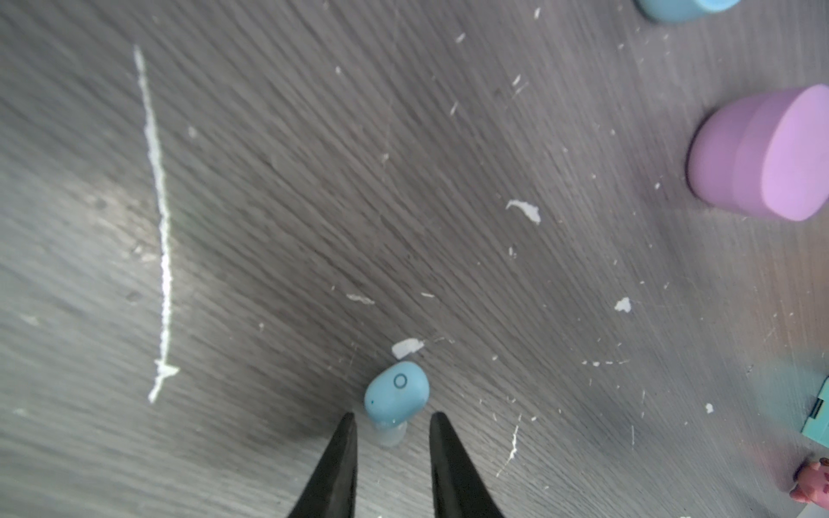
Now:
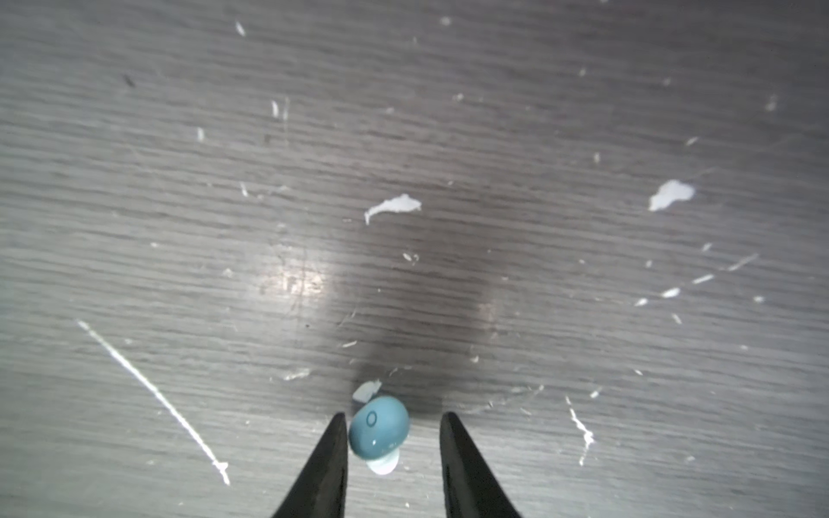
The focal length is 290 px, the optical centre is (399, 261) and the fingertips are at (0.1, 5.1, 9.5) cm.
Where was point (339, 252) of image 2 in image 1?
[476, 213]
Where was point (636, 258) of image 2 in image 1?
[597, 333]
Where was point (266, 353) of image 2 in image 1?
[350, 258]
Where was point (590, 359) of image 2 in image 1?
[546, 389]
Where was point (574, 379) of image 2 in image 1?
[532, 402]
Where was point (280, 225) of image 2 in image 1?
[455, 157]
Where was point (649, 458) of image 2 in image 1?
[530, 482]
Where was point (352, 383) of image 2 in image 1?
[402, 333]
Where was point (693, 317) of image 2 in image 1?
[595, 385]
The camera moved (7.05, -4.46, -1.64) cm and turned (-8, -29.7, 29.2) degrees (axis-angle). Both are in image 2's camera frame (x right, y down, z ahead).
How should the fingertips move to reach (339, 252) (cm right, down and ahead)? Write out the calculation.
Match in image 1: (476, 213)
Lens distortion: small
Corrected for the turn = (476, 213) rotated by (8, 29.7, -29.2) degrees = (620, 57)
Shift in x = 620 - 339 = 281 px
Pixels from centre = 620 - 399 = 221 px
Depth = (focal length × move right - pixels from centre × move ahead) / shift = (290 × 7.05 - 221 × (-1.64)) / 281 = (2044.5 - (-362.44)) / 281 = 2406.94 / 281 = 8.6 cm
Right of the camera = (x - centre x) × depth / focal length = (339 - 399) × 8.6 / 290 = -1.8 cm
Down from the camera = (y - centre y) × depth / focal length = (252 - 261) × 8.6 / 290 = -0.3 cm
Offset = (right, down, depth) - fingertips = (-1.8, -0.3, 8.6) - (0.1, 5.1, 9.5) = (-1.9, -5.4, -0.9) cm
Between the fingers? no
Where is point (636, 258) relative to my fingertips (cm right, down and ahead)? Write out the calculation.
Match in image 1: (597, 333)
Lens distortion: small
Corrected for the turn = (597, 333) rotated by (8, 29.7, -29.2) degrees = (1001, 75)
Shift in x = 1001 - 636 = 365 px
Pixels from centre = 1001 - 399 = 602 px
Depth = (focal length × move right - pixels from centre × move ahead) / shift = (290 × 7.05 - 602 × (-1.64)) / 365 = (2044.5 - (-987.28)) / 365 = 3031.78 / 365 = 8.3 cm
Right of the camera = (x - centre x) × depth / focal length = (636 - 399) × 8.3 / 290 = 6.8 cm
Down from the camera = (y - centre y) × depth / focal length = (258 - 261) × 8.3 / 290 = -0.1 cm
Offset = (right, down, depth) - fingertips = (6.8, -0.1, 8.3) - (0.1, 5.1, 9.5) = (6.7, -5.2, -1.2) cm
Between the fingers? no
